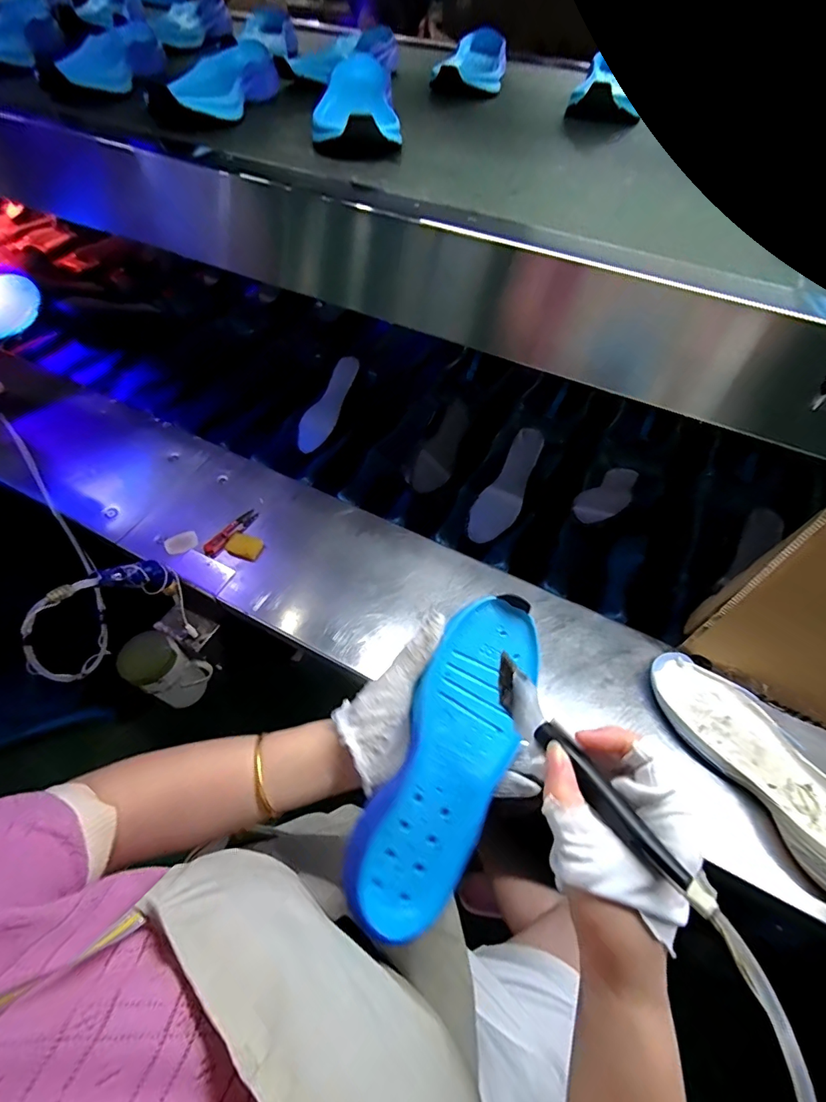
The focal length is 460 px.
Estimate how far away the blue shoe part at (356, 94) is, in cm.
51.4
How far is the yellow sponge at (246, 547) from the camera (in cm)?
68.3
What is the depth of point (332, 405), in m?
0.89
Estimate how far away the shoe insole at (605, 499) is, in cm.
75.1
